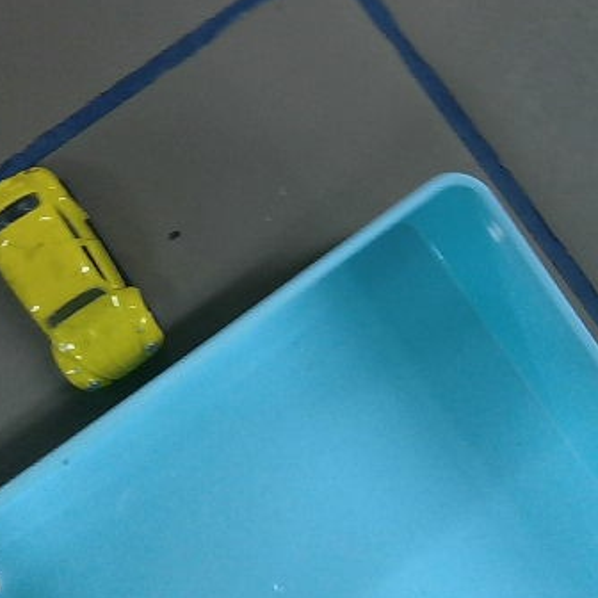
> How long is the car physically (inches)? Leave out the unit.
4.1
> gripper aperture needed for the car (inches)? Leave out the unit.
1.8
> How far from the camera would you say the car is (inches)? Leave out the unit.
14.2
